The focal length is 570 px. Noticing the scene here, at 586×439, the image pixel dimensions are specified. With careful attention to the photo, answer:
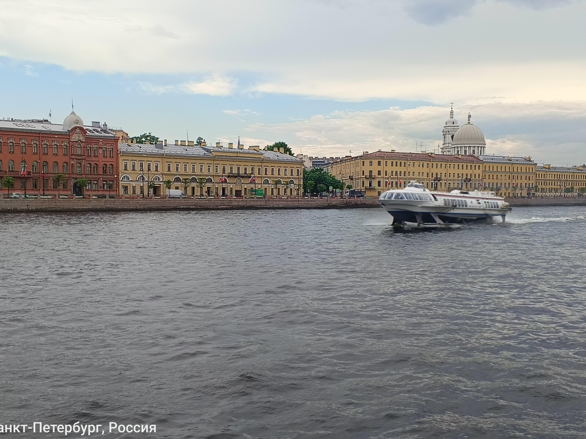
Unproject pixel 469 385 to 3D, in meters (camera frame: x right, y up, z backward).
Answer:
(3.24, -3.04, -10.49)

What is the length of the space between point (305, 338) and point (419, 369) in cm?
299

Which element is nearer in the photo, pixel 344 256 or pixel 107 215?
pixel 344 256

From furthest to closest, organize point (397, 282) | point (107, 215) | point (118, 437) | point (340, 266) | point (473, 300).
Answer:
1. point (107, 215)
2. point (340, 266)
3. point (397, 282)
4. point (473, 300)
5. point (118, 437)

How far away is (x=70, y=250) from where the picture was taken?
101 ft

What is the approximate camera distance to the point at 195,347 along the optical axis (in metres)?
12.4

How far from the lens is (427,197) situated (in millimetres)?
50541

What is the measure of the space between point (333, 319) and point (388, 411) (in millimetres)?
5797

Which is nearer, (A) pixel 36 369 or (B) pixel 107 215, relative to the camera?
(A) pixel 36 369

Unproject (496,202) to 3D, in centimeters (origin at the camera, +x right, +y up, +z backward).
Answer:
(2119, 176, -5958)

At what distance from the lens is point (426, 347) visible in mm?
12674

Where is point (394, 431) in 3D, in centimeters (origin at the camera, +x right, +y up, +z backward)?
(154, -323, -870)

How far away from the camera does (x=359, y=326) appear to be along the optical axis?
1433 cm

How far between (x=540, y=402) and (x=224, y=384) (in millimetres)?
5488

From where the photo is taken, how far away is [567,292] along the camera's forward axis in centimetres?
1948

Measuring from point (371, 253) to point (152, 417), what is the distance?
23.0 metres

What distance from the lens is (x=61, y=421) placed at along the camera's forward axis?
28.7 feet

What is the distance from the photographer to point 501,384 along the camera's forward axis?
1052 cm

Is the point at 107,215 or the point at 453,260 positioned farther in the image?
the point at 107,215

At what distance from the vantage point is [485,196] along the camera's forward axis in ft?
194

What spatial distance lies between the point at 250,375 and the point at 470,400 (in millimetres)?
3956

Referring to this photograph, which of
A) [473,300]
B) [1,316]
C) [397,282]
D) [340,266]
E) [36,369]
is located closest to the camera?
[36,369]

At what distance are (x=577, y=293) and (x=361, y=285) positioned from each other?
23.7 ft
